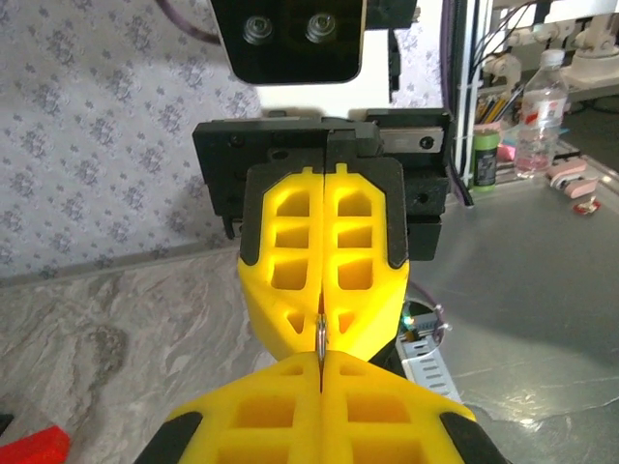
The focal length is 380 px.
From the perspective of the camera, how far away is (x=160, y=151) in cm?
65.5

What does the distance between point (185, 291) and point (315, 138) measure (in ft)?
1.764

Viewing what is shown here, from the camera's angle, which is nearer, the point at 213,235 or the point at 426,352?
the point at 426,352

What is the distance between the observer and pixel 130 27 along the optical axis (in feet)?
1.801

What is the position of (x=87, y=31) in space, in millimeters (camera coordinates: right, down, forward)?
(-330, -293, 545)

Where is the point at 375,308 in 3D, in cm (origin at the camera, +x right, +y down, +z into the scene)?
(1.7, 2.1, 10.4)

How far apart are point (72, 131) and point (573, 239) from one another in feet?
2.705

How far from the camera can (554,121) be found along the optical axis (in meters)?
0.679

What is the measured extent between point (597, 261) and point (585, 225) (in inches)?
3.51

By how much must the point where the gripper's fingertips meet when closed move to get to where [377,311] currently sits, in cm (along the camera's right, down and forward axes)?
(1.6, -1.3, 1.1)

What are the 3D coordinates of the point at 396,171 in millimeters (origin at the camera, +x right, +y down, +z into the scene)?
(27, -20, 125)

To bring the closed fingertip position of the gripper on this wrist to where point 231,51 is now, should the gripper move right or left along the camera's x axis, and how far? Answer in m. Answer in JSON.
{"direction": "left", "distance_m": 0.028}

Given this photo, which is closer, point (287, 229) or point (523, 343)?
point (287, 229)

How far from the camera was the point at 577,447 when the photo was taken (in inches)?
14.10

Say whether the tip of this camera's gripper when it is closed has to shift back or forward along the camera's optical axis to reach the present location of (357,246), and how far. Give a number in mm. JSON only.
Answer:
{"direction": "forward", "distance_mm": 28}

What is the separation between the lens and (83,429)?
44.4 centimetres

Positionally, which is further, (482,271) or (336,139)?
(482,271)

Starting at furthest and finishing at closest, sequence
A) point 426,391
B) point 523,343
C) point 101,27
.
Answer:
point 101,27
point 523,343
point 426,391

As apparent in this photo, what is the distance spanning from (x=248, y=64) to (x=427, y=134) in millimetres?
73

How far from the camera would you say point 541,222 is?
24.71 inches

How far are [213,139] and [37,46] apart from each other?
597 mm

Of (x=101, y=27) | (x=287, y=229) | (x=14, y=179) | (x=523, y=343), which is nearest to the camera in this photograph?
(x=287, y=229)

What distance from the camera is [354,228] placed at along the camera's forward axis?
0.117 m

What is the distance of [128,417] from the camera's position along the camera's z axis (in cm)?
44.9

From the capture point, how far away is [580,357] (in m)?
0.429

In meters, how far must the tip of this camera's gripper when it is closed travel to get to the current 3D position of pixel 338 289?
0.024

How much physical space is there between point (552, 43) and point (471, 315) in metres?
0.928
